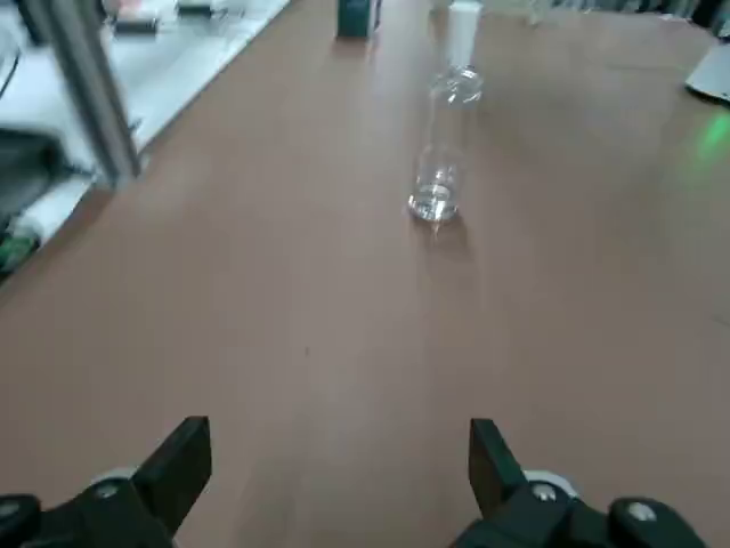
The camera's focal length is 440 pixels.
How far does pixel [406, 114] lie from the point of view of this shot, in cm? Looks like 70.9 cm.
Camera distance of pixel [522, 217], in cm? Roughly 53.4 cm from the viewpoint.
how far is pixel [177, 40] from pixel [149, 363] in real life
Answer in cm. Roughly 78.9 cm in a straight line.
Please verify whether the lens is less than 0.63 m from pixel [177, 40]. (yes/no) no
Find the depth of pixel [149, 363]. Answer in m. Around 0.359 m.
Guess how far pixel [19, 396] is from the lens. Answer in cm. I'd estimate 33.3 cm.
